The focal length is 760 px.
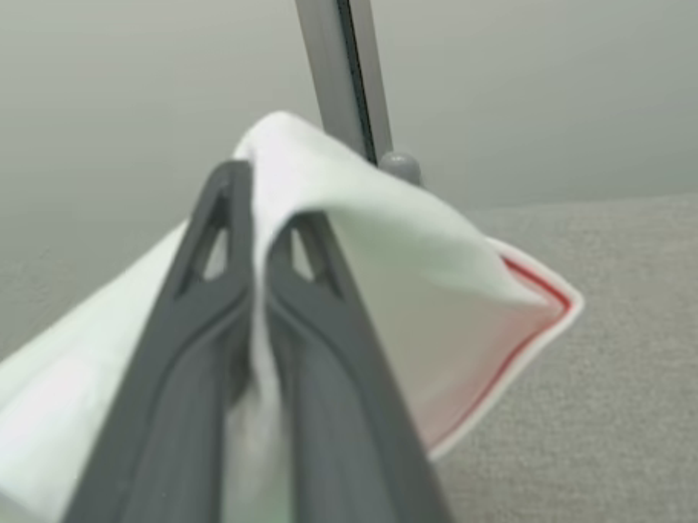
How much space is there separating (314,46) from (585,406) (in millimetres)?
449

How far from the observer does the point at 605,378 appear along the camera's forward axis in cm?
33.6

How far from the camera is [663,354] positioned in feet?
1.121

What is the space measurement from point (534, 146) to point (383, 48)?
0.558 ft

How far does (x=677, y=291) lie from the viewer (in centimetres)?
37.2

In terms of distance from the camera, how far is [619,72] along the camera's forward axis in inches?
25.79

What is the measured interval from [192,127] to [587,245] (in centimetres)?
45.2

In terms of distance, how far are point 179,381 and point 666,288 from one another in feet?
1.130

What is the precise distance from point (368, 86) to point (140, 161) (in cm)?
25.9

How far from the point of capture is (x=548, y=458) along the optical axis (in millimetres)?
310

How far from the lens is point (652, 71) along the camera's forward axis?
2.132 feet

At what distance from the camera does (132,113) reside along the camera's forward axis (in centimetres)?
73.8

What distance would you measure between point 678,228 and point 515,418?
6.24 inches

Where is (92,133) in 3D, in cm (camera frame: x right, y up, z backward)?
(-27.0, 13.4, -76.1)

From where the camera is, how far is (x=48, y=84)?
2.387ft

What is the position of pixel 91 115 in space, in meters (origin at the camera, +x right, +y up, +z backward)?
(-0.268, 0.151, -0.746)

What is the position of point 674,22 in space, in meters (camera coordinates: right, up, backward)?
(0.267, 0.197, -0.620)

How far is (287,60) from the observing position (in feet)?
2.245
